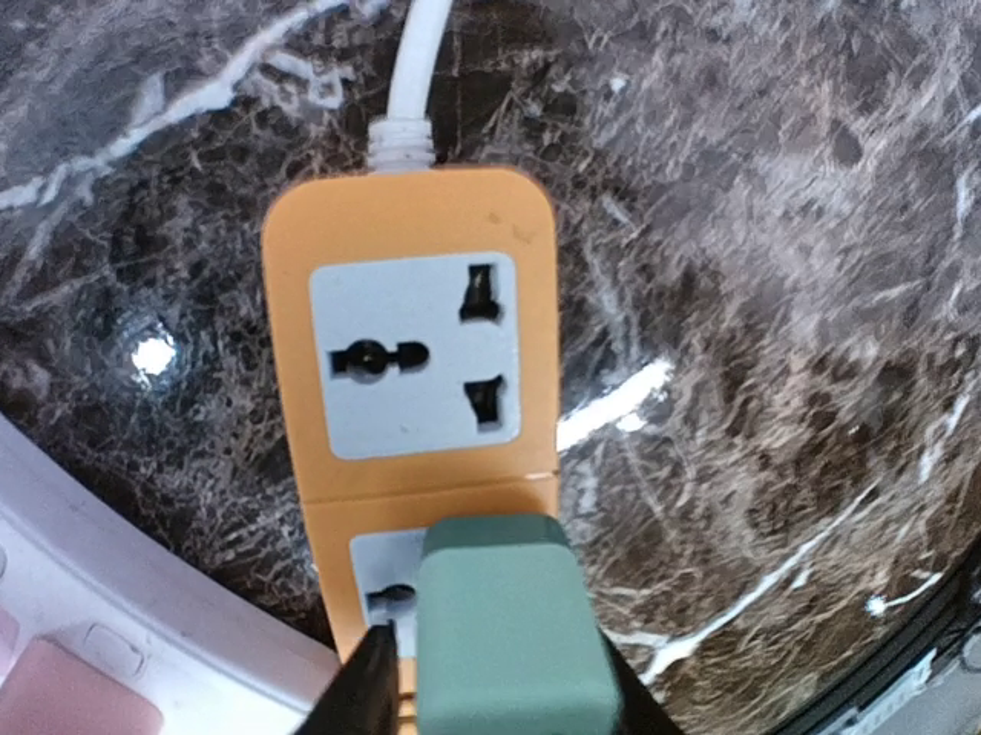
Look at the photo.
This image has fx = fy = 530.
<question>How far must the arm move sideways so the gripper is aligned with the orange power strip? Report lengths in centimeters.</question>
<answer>My estimate is 1.4 centimeters to the left.</answer>
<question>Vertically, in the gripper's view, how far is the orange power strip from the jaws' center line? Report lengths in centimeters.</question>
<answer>7.7 centimeters up in the tool frame.</answer>
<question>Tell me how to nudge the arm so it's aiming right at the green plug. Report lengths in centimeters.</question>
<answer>Move 0.1 centimeters to the right and 2.6 centimeters up.</answer>
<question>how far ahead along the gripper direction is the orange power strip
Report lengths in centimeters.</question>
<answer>Estimated 2.0 centimeters.</answer>
